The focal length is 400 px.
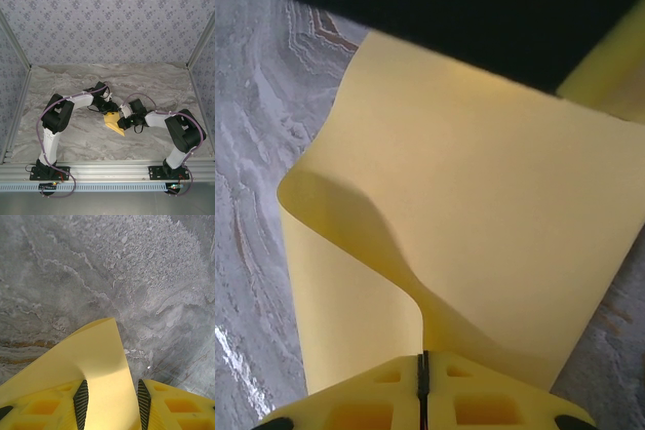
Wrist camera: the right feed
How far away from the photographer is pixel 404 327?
0.10 meters

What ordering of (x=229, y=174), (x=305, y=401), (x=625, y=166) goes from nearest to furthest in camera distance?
(x=305, y=401), (x=625, y=166), (x=229, y=174)

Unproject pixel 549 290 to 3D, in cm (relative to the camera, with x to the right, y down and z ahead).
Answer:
(2.7, 1.7, 9.1)

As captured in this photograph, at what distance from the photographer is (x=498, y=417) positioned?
70 mm

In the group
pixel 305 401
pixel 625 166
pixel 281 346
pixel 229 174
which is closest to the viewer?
pixel 305 401

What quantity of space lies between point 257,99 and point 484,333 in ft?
0.38

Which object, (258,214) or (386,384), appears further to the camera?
(258,214)

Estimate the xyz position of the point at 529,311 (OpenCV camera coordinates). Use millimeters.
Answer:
(23, 22, 93)

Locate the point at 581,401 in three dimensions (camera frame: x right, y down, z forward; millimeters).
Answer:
(33, 41, 86)

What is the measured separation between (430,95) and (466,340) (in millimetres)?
65

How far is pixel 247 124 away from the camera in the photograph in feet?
0.48

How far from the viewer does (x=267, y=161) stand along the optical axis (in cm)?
14.0

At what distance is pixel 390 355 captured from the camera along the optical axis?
0.10 m

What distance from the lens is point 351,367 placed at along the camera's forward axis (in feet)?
0.36

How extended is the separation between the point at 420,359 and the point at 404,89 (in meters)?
0.07

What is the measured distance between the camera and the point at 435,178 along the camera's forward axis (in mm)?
108

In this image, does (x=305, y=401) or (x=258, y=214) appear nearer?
(x=305, y=401)

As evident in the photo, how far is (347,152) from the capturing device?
4.78 inches

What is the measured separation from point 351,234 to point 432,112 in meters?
0.04

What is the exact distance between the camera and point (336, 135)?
0.408ft

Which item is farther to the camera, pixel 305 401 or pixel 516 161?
pixel 516 161

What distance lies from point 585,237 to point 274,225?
9.9 cm
